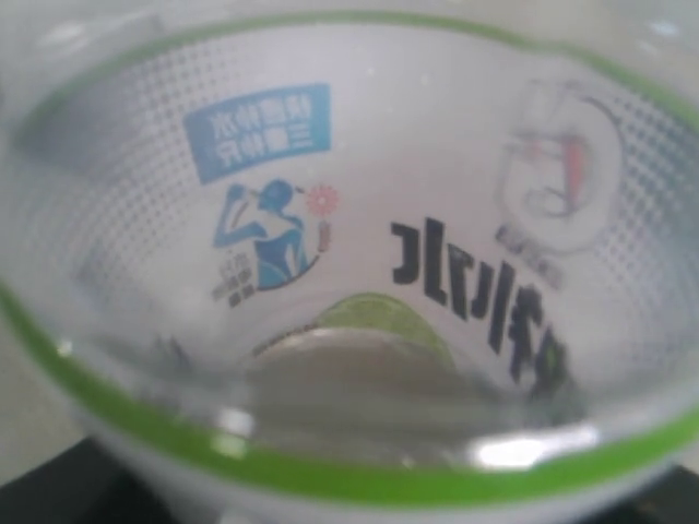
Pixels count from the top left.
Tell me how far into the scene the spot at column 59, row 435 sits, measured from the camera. 16.6 centimeters
